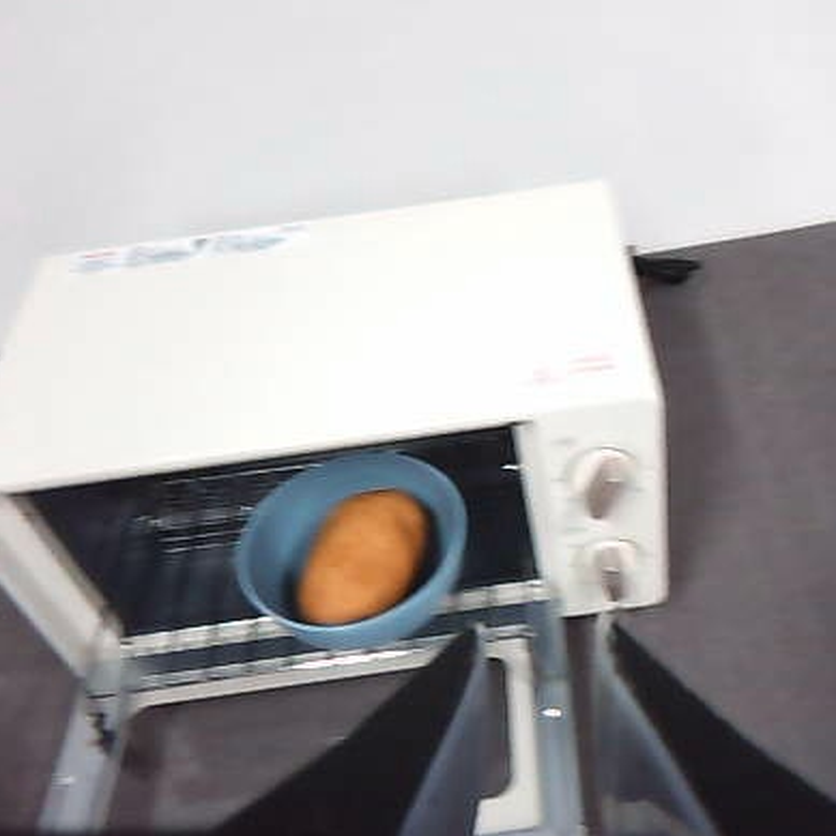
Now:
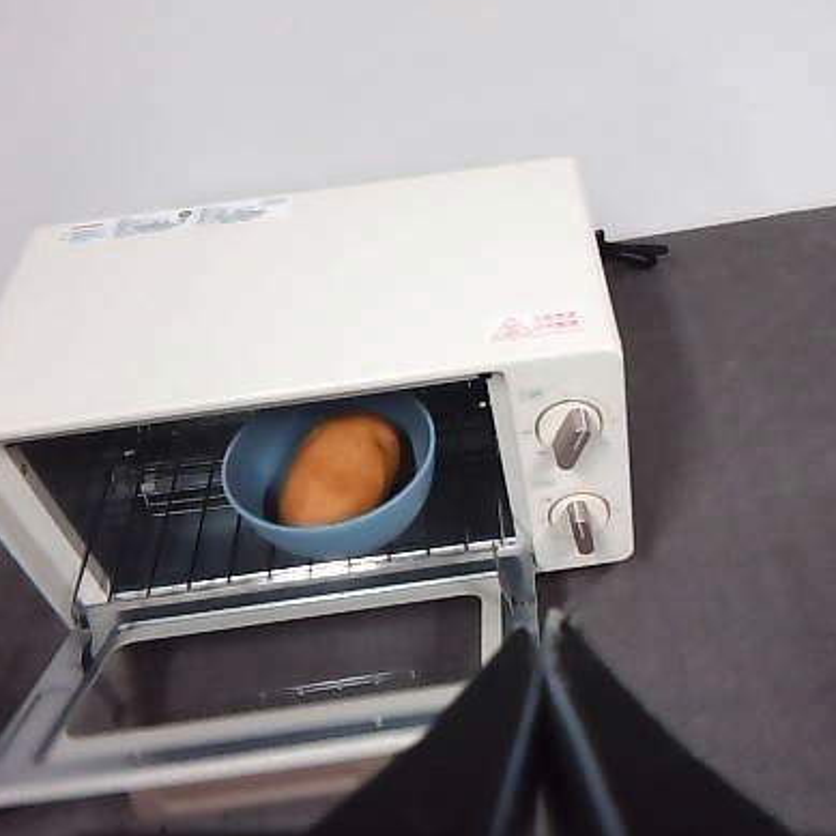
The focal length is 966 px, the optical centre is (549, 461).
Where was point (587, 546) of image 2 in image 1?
[617, 593]
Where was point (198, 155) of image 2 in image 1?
[212, 170]
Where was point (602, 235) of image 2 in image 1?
[633, 252]
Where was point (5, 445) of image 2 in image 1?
[12, 496]
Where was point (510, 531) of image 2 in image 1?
[537, 574]
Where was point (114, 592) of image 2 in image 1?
[128, 637]
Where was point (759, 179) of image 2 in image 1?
[792, 190]
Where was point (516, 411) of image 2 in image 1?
[547, 459]
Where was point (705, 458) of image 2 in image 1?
[738, 490]
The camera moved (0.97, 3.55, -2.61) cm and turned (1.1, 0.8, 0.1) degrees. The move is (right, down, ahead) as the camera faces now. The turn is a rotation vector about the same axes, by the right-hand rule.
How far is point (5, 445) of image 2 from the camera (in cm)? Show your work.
Same point in image 1: (12, 496)
Lens distortion: small
With the camera's turn undone = (12, 496) rotated by (-1.1, -0.8, -0.1) degrees = (-6, 516)
Parallax in y = 516 - 445 = 71 px
Pixels from centre = 516 - 461 = 55 px
Depth = (focal length * move down - pixels from centre * move ahead) / parallax = (966 * 3.55 - 55 * (-2.61)) / 71 = (3429.3 - (-143.55)) / 71 = 3572.85 / 71 = 50.3 cm
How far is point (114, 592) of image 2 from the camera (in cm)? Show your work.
Same point in image 1: (128, 637)
Lens distortion: small
With the camera's turn undone = (128, 637) rotated by (-1.1, -0.8, -0.1) degrees = (111, 658)
Parallax in y = 658 - 592 = 66 px
Pixels from centre = 658 - 461 = 197 px
Depth = (focal length * move down - pixels from centre * move ahead) / parallax = (966 * 3.55 - 197 * (-2.61)) / 66 = (3429.3 - (-514.17)) / 66 = 3943.47 / 66 = 59.7 cm
